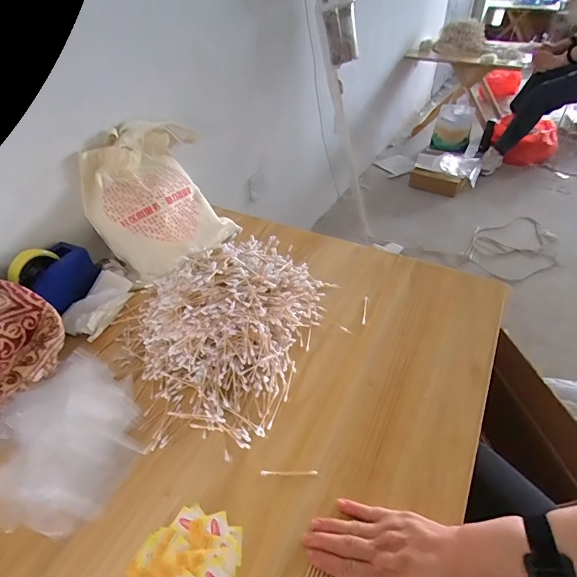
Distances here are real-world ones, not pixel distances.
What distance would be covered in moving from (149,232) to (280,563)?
1.926 ft

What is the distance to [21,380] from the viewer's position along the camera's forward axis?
0.555 meters

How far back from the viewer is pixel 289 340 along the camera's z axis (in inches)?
24.74

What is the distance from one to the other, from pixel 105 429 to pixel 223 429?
0.161m

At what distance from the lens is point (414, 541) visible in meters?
0.399

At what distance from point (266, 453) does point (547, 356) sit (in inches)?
44.67

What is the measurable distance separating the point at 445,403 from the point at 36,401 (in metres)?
0.603

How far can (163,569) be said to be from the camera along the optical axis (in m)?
0.419

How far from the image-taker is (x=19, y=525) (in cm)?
44.5

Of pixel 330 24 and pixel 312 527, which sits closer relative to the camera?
pixel 312 527

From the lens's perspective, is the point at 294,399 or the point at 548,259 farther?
the point at 548,259

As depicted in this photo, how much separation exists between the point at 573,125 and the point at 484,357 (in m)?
2.369

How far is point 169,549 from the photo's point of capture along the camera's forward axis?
0.431 m

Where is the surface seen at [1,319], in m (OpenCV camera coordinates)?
(-0.441, 0.048, 0.595)

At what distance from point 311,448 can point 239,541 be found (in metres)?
0.141

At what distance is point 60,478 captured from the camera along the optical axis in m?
0.483

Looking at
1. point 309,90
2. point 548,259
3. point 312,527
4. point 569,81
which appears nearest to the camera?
point 312,527

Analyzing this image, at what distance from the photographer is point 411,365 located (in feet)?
2.102

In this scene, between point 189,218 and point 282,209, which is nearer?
point 189,218

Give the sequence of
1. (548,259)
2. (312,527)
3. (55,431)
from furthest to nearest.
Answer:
(548,259)
(55,431)
(312,527)

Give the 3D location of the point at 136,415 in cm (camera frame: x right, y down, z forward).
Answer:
(-21.7, 18.0, 55.1)

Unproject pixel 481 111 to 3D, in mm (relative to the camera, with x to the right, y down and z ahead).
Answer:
(1073, -987, 2154)

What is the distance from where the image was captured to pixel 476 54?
1.963 m
